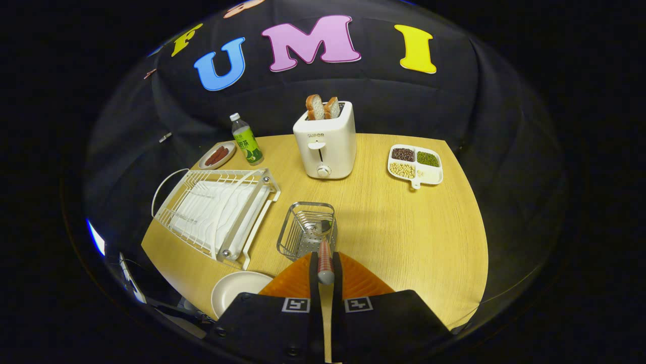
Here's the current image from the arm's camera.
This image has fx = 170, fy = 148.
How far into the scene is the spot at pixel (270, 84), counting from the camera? 51.8 cm
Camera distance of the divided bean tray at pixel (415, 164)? 38.7 cm
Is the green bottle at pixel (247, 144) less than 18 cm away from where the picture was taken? no
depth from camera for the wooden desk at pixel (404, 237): 27.9 cm
